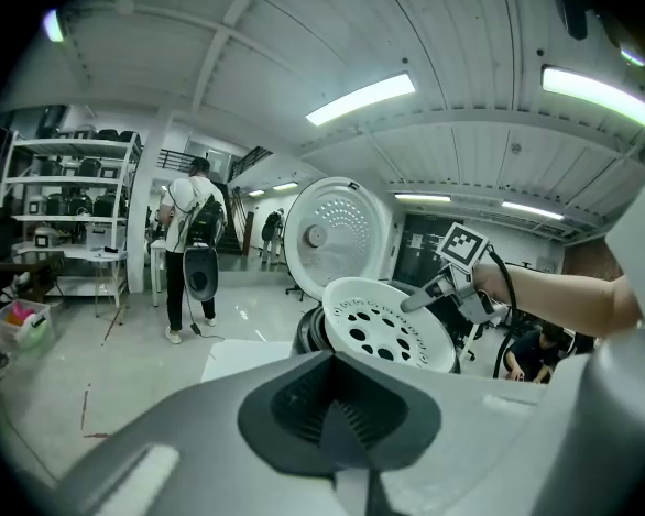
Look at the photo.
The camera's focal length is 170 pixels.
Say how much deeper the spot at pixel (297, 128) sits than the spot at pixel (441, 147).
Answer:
around 0.48 meters
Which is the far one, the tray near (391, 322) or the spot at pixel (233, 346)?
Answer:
the spot at pixel (233, 346)
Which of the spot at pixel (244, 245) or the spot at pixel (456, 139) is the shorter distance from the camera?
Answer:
the spot at pixel (456, 139)
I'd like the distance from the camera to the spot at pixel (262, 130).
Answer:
around 2.51 meters
